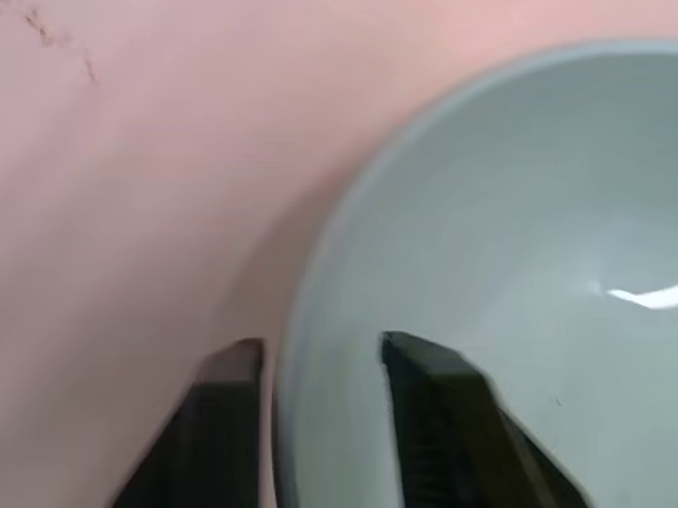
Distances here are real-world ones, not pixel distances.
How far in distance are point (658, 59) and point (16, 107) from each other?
130mm

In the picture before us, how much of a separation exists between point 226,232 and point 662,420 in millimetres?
101

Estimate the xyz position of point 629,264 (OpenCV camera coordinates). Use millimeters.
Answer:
(60, 2, 134)

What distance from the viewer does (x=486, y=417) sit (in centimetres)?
7.3

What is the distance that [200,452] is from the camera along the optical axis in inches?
2.67

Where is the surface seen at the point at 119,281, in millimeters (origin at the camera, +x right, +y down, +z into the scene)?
(-48, 6, 135)

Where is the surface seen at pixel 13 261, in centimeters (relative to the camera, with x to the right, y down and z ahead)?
(-7.1, 0.1, 13.3)

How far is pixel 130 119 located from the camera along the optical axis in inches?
5.75

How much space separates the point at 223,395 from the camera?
75mm

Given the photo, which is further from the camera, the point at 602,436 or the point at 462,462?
the point at 602,436

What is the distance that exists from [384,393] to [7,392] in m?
0.079

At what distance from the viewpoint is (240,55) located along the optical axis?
0.154 metres

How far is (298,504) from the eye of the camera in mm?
82

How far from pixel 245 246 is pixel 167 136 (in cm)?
3.2

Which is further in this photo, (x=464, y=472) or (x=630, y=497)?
(x=630, y=497)

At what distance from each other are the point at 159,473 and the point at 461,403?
3.6 centimetres

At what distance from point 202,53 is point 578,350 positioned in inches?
4.27

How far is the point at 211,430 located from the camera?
0.230ft

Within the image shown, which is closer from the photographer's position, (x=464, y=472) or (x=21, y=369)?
(x=464, y=472)

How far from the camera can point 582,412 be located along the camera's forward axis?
0.129 meters

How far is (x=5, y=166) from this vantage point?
13.9cm
